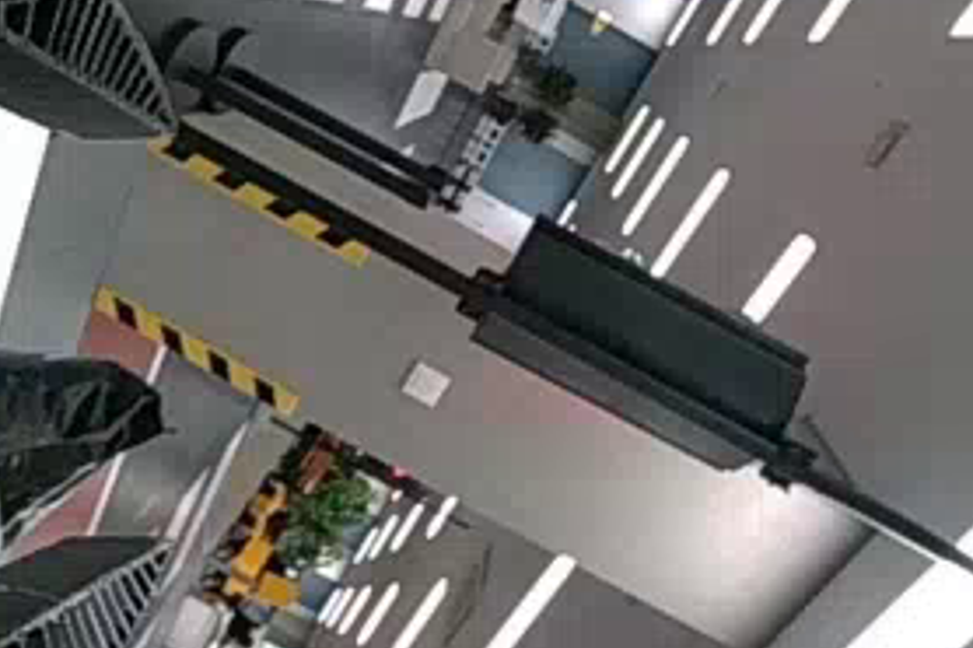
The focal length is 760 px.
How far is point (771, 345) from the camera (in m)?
1.71
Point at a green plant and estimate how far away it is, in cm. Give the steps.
Position in the image: (330, 509)
Edges: (291, 564), (351, 474)
Size in the image = √((351 − 291)² + (564 − 474)²) = 108 px
Actual size ≈ 123.9 cm
Depth = focal length × actual size ÷ size in the image = 760 × 123.9 ÷ 108 = 871.9 cm
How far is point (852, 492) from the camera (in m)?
1.65
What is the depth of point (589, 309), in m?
1.67
